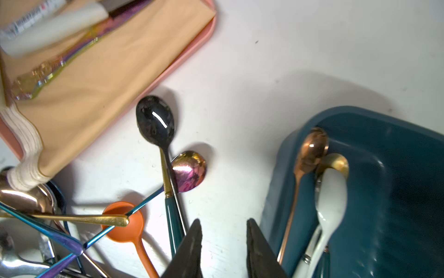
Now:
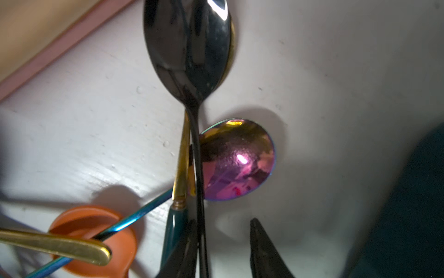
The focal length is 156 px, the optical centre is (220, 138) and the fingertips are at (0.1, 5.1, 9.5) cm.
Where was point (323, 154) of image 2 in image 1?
[235, 159]
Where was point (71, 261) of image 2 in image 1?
[110, 232]
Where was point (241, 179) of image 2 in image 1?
[189, 179]
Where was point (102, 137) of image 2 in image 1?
[122, 166]
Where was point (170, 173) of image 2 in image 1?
[157, 181]
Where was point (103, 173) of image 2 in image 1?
[123, 185]
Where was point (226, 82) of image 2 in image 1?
[180, 132]
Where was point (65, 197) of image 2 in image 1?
[104, 200]
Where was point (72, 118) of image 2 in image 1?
[108, 159]
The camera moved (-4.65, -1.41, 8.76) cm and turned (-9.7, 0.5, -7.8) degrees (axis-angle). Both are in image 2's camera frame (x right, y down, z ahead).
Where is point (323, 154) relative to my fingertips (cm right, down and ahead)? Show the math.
Match in image 1: (235, 159)
Lens distortion: small
Without the rotation = (235, 159) rotated by (9.7, -0.5, 7.8) degrees = (232, 134)
Disparity in x = 232 - 323 = -91 px
Pixels from centre = 232 - 220 = 12 px
Depth = (focal length × move right - pixels from centre × move ahead) / disparity = (156 × (-4.65) - 12 × 8.76) / (-91) = (-725.4 - 105.12) / (-91) = -830.52 / (-91) = 9.1 cm
Right of the camera = (x - centre x) × depth / focal length = (323 - 220) × 9.1 / 156 = 6.0 cm
Down from the camera = (y - centre y) × depth / focal length = (154 - 138) × 9.1 / 156 = 0.9 cm
From the fingertips = (right, down, depth) - fingertips = (6.0, 0.9, 9.1) - (0.1, 5.1, 9.5) = (5.9, -4.2, -0.4) cm
Would the fingertips close on that exact spot? no
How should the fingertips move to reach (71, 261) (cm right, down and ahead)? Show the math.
Match in image 1: (110, 232)
Lens distortion: small
Without the rotation = (110, 232) rotated by (9.7, -0.5, 7.8) degrees = (107, 185)
Disparity in y = 185 - 261 = -76 px
Pixels from centre = 185 - 138 = 47 px
Depth = (focal length × move down - pixels from centre × move ahead) / disparity = (156 × (-1.41) - 47 × 8.76) / (-76) = (-219.96 - 411.72) / (-76) = -631.68 / (-76) = 8.3 cm
Right of the camera ≈ -8.0 cm
Down from the camera ≈ 6.2 cm
From the fingertips = (right, down, depth) - fingertips = (-8.0, 6.2, 8.3) - (0.1, 5.1, 9.5) = (-8.1, 1.1, -1.2) cm
Would the fingertips close on that exact spot? no
